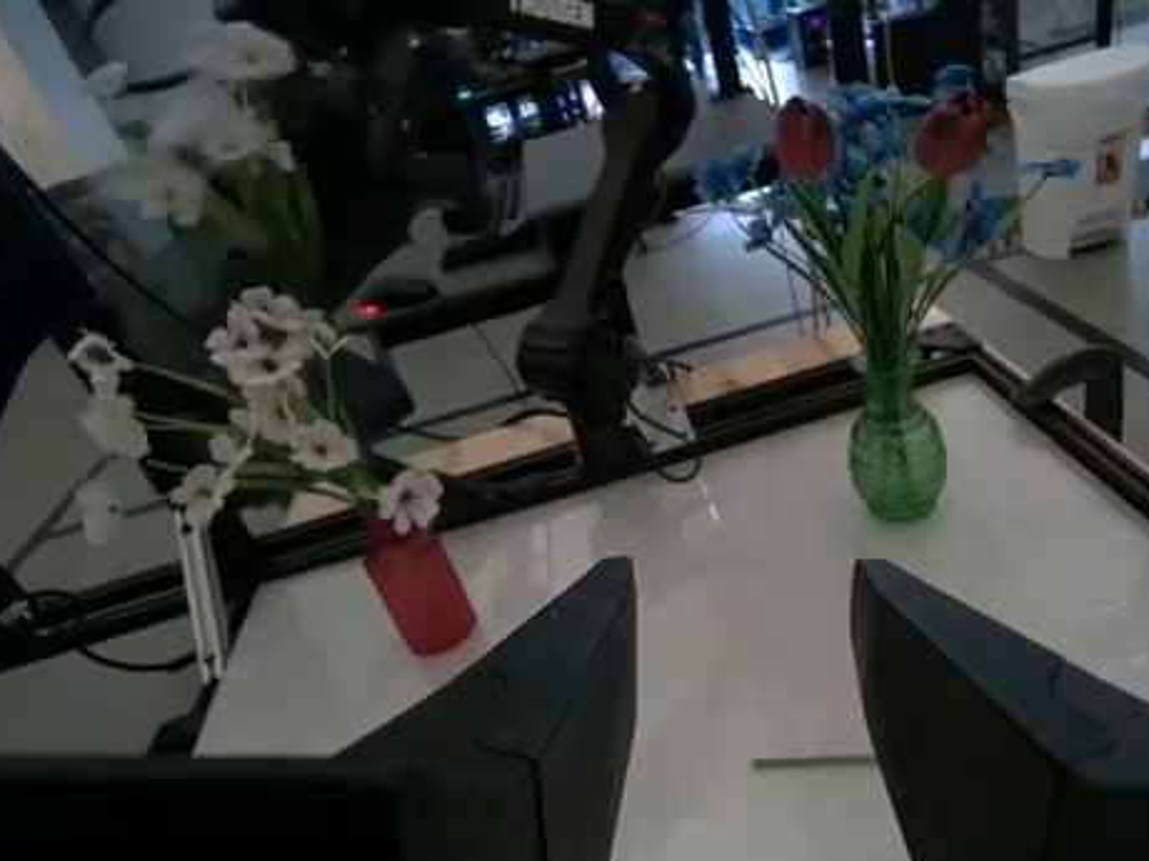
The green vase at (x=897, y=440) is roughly 7 cm across.
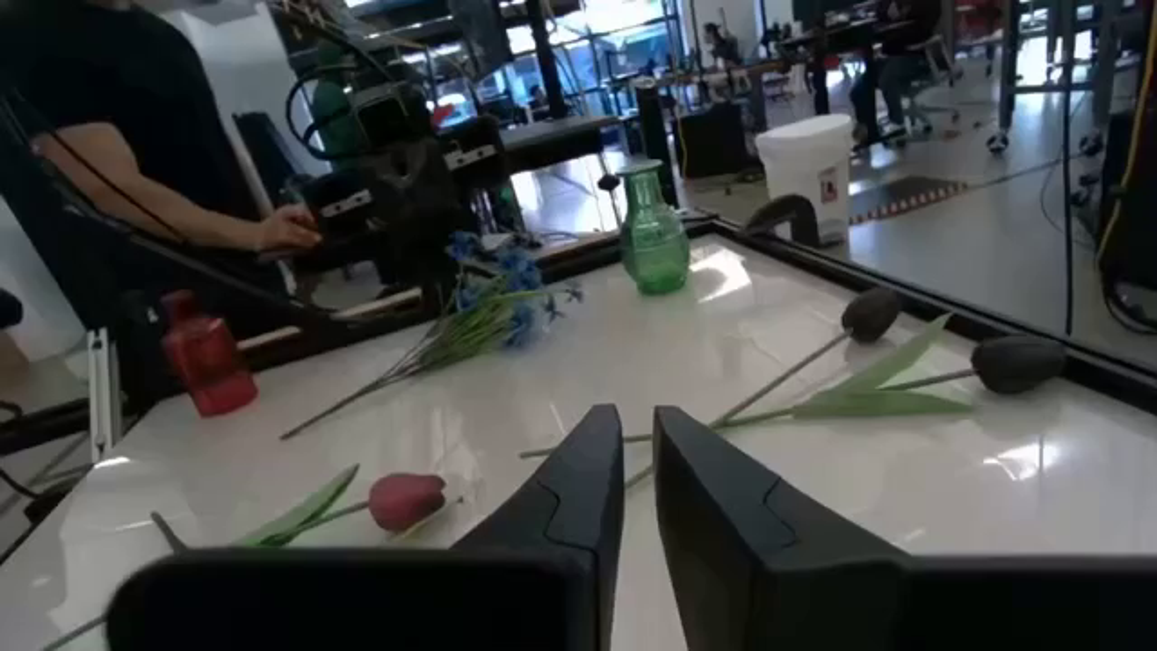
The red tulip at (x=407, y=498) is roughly 4 cm across.
